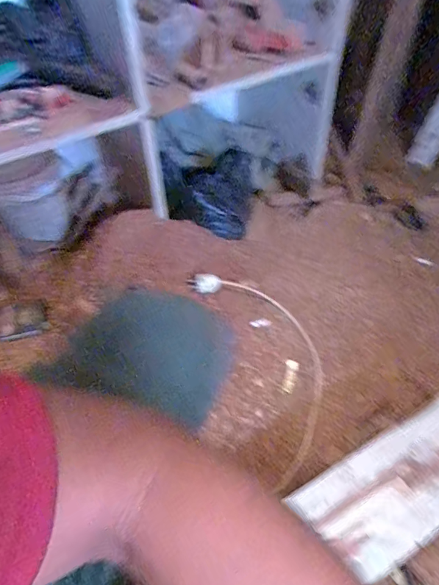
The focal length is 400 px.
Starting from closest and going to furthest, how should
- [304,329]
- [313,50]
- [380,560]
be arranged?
1. [380,560]
2. [304,329]
3. [313,50]

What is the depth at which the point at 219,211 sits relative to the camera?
3.133 ft

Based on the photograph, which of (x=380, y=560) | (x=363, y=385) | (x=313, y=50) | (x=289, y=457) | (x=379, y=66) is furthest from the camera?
(x=379, y=66)

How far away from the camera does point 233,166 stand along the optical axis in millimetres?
923

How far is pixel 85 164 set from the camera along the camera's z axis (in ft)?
3.043

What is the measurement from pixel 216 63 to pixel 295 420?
67.6 cm

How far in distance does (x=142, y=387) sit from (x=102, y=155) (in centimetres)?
55.6

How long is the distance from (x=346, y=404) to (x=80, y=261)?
57.7cm

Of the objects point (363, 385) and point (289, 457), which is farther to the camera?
point (363, 385)

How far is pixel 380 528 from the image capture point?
52.3cm

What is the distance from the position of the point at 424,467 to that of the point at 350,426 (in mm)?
125

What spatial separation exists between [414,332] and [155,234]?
0.557m

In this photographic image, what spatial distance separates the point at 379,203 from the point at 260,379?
0.677 meters

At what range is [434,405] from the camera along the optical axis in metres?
0.624

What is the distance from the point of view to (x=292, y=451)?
657 mm

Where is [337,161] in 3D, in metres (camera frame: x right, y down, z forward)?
(0.348, -0.386, 1.189)

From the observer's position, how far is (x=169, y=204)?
0.893m

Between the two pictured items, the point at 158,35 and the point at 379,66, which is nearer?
the point at 158,35

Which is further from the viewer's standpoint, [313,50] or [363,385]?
[313,50]

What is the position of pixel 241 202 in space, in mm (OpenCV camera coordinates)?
(54, -217, 972)

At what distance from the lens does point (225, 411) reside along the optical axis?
692 millimetres

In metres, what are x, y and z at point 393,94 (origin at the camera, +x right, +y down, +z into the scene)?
(0.524, -0.598, 1.213)

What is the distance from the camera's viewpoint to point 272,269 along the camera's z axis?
92.8 cm
